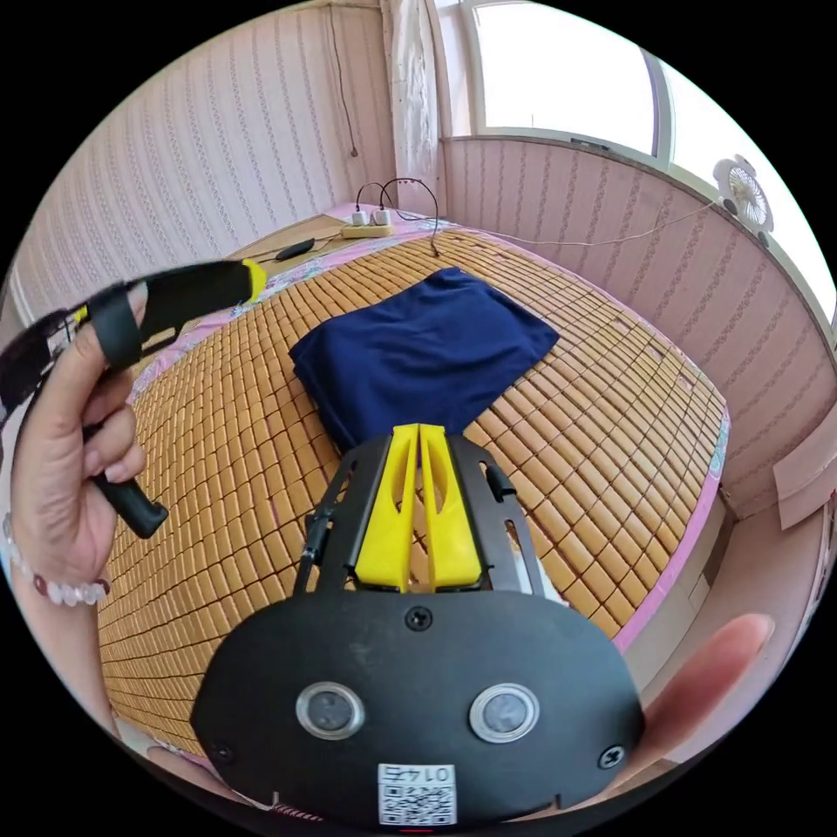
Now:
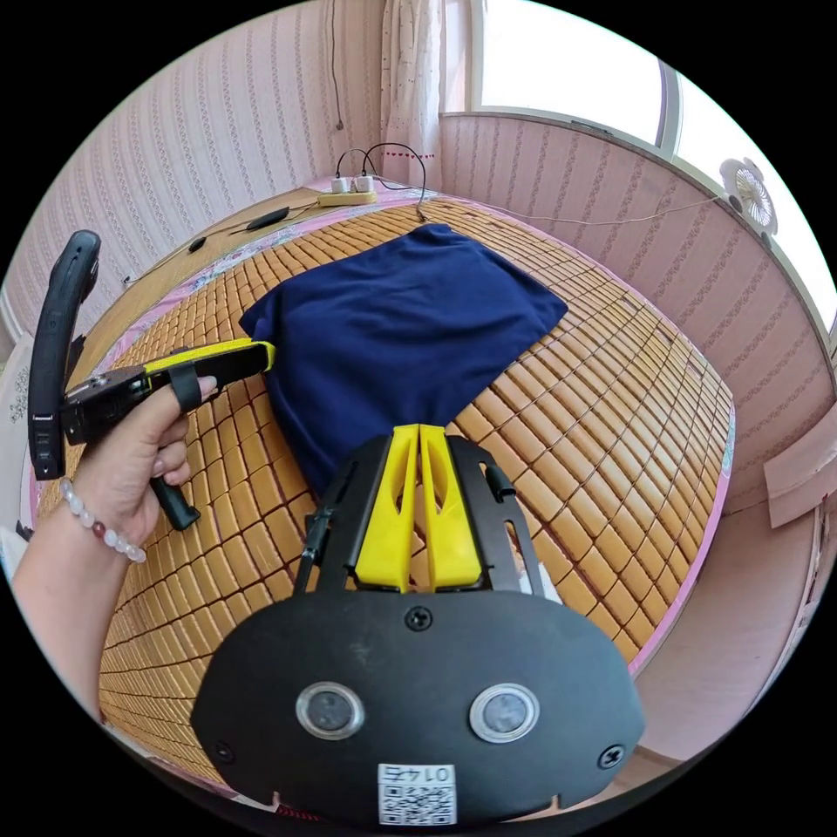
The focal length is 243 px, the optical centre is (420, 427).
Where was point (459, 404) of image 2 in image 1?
[465, 421]
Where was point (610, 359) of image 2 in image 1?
[597, 379]
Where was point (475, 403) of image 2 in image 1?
[477, 420]
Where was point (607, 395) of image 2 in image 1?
[591, 411]
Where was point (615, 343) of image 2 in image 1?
[604, 364]
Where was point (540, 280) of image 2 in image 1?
[538, 310]
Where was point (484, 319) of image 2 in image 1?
[485, 353]
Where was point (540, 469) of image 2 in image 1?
[528, 471]
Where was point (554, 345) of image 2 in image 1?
[546, 370]
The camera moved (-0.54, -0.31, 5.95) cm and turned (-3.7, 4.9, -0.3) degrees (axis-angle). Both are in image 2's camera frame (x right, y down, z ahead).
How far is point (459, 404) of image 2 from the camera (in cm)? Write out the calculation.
In image 1: (465, 421)
Lens distortion: small
Corrected for the turn = (465, 421) rotated by (3.7, -4.9, 0.3) degrees = (444, 406)
Shift in x = 444 − 459 = -15 px
Pixels from centre = 444 − 420 = 24 px
Depth = (focal length × move right − pixels from centre × move ahead) ÷ shift = (243 × (-0.54) − 24 × 5.95) ÷ (-15) = (-131.22 − 142.8) ÷ (-15) = -274.02 ÷ (-15) = 18.3 cm
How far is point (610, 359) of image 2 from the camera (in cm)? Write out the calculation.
In image 1: (597, 379)
Lens distortion: too large to triangulate
Depth by eye ≈ 21.5 cm
